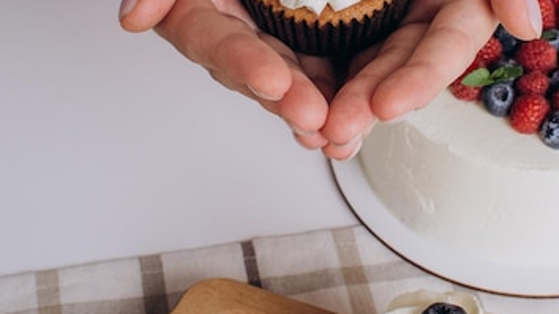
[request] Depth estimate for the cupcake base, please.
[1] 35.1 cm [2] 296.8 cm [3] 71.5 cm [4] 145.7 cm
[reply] 3
